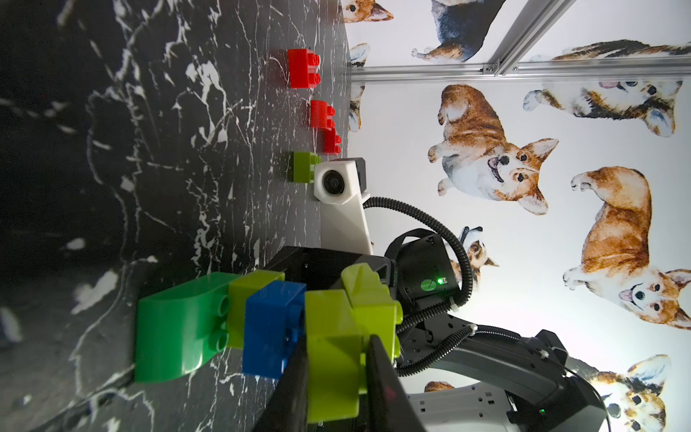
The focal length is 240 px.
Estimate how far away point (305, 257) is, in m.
0.20
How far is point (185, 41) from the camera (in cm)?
11.2
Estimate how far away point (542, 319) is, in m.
0.68
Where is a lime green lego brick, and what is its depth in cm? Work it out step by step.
Pixel: (332, 329)
Opposite edges: (308, 356), (360, 355)
Size in pixels = √((360 - 308)² + (356 - 355)²) = 52 px
Actual size ≈ 1.8 cm
Depth = focal length · actual size / size in pixels = 240 · 1.8 / 52 = 8.3 cm
